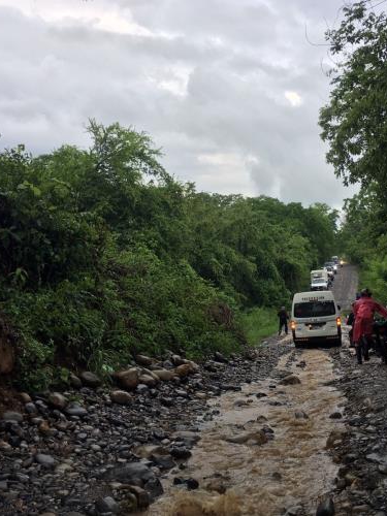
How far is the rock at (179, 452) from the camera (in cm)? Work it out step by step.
Edge pixels: (169, 453), (191, 452)
Physical span ≈ 25.1 cm
Span in the image = √((191 − 169)² + (453 − 452)²) = 22 px
Focal length ≈ 540 px
Depth = focal length × physical span / span in the image = 540 × 25.1 / 22 = 616.1 cm
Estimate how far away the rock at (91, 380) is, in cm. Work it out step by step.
Edge pixels: (79, 376), (101, 382)
Physical span ≈ 36.8 cm
Span in the image = √((101 − 79)² + (382 − 376)²) = 23 px
Depth = focal length × physical span / span in the image = 540 × 36.8 / 23 = 864.0 cm
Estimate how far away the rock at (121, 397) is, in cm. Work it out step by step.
Edge pixels: (109, 395), (132, 399)
Physical span ≈ 36.7 cm
Span in the image = √((132 − 109)² + (399 − 395)²) = 23 px
Depth = focal length × physical span / span in the image = 540 × 36.7 / 23 = 861.7 cm
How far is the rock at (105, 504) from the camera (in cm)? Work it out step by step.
Edge pixels: (95, 505), (118, 505)
Physical span ≈ 19.8 cm
Span in the image = 118 − 95 = 23 px
Depth = focal length × physical span / span in the image = 540 × 19.8 / 23 = 464.9 cm
